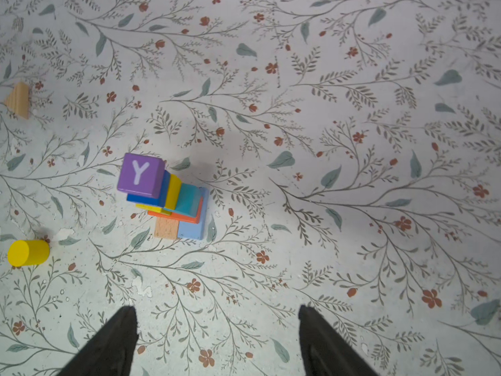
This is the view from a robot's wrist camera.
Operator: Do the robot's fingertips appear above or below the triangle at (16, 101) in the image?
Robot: Below.
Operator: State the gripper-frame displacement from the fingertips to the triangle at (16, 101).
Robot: Left: 29.7 cm; up: 4.8 cm; forward: 30.0 cm.
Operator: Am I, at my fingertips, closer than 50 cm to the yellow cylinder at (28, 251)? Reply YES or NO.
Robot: YES.
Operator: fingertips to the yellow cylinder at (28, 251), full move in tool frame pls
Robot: Left: 22.7 cm; down: 9.7 cm; forward: 15.4 cm.
